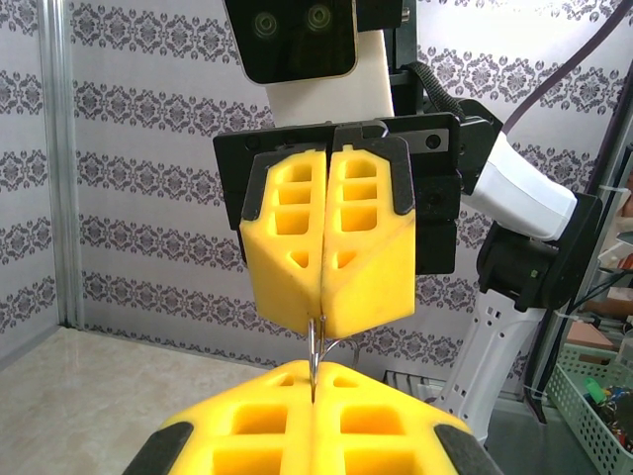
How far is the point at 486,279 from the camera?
441 mm

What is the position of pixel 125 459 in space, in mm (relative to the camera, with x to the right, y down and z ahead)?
(-267, 317, 557)

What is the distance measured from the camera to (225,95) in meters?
0.719

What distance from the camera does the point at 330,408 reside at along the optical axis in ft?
0.229

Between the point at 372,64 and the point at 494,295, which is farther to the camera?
the point at 494,295

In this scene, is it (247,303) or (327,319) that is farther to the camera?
(247,303)

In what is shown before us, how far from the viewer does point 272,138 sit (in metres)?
0.157

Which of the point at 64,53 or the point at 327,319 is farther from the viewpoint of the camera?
the point at 64,53

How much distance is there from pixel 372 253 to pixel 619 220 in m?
0.757

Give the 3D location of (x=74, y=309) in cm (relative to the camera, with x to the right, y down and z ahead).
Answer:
(-54.0, 15.7, 88.6)

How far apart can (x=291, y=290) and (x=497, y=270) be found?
38.9 centimetres

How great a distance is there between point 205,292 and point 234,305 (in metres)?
0.071

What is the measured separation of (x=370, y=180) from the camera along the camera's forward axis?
0.403 ft

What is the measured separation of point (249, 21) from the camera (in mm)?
135

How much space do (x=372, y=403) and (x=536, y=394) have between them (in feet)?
2.917

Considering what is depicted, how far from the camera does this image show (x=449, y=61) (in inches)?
25.84

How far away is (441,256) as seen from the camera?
0.171 meters
